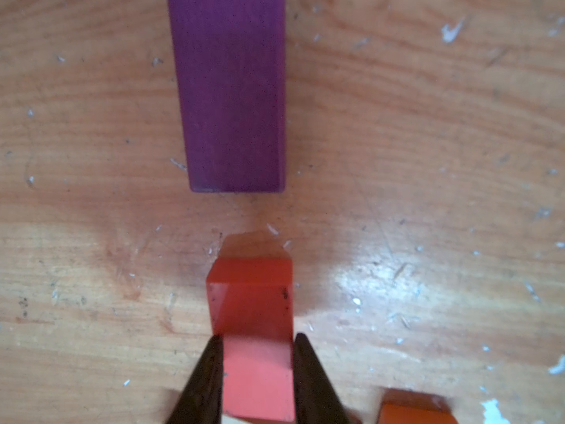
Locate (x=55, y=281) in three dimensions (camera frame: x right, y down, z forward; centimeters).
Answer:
(-10.2, 2.9, 10.9)

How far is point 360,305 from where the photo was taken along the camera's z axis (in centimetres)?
10.6

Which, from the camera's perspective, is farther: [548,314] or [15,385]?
[15,385]

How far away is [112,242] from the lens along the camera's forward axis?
0.332 ft

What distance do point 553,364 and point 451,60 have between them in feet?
0.372

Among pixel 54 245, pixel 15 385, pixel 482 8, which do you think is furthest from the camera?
pixel 15 385

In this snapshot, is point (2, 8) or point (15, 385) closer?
point (2, 8)

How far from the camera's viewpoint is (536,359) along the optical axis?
0.112 metres

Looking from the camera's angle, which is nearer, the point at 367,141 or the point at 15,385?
the point at 367,141

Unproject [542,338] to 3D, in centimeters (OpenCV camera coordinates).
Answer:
(9.4, 4.3, 10.8)

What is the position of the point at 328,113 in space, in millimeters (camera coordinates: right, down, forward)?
(14, -29, 83)

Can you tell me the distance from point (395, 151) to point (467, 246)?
4.1cm

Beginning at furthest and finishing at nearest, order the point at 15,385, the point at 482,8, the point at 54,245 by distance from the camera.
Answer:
the point at 15,385, the point at 54,245, the point at 482,8

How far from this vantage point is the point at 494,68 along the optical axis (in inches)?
3.05

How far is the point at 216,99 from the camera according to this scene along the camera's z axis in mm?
68

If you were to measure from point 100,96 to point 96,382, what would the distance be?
0.132 meters

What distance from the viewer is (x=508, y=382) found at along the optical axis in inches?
4.58

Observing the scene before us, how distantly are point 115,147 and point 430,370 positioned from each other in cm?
14.6

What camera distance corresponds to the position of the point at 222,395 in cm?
9.3

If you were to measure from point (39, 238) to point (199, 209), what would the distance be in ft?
0.240

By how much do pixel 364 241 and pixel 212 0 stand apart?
0.082 metres

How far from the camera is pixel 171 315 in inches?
4.43

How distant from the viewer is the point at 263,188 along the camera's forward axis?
7.6 centimetres
